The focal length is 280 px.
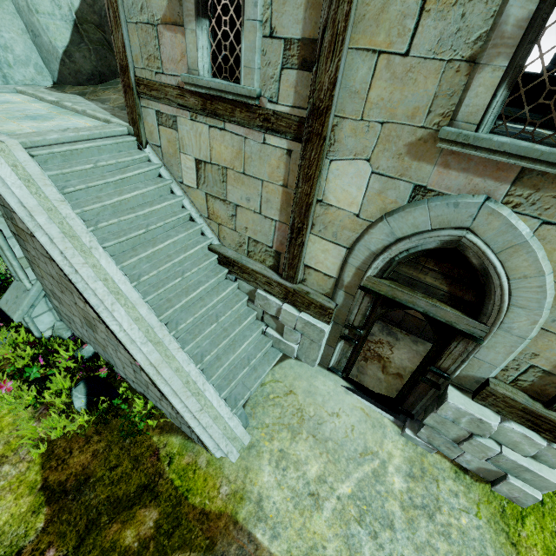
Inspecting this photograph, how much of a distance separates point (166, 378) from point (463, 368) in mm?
4609

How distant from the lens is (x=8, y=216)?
172 inches

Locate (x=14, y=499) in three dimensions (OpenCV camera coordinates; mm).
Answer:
(-3753, 3147, 3957)

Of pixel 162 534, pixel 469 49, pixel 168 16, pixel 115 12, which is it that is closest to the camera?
pixel 469 49

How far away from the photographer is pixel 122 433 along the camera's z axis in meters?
4.69

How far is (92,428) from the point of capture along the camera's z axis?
15.6 feet

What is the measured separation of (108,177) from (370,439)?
681cm

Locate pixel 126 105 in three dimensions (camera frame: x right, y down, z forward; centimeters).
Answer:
(-296, -337, 543)

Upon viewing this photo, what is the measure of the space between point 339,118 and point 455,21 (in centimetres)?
135

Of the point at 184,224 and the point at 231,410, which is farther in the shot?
the point at 184,224

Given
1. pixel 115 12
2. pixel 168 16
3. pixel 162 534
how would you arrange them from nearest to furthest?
pixel 162 534, pixel 168 16, pixel 115 12

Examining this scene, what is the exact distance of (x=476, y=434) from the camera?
14.0ft

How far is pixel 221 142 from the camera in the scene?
15.5 feet

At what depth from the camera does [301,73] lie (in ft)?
11.6

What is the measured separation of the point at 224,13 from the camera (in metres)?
6.01

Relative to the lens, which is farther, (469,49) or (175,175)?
(175,175)

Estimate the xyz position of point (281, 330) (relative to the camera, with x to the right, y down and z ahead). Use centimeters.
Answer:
(8, 112, 592)

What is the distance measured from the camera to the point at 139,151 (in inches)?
227

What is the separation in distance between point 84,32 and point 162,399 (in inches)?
382

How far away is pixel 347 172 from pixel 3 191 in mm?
4957

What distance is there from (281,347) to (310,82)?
15.5 feet

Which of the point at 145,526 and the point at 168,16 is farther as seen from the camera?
the point at 168,16

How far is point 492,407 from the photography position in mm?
4129
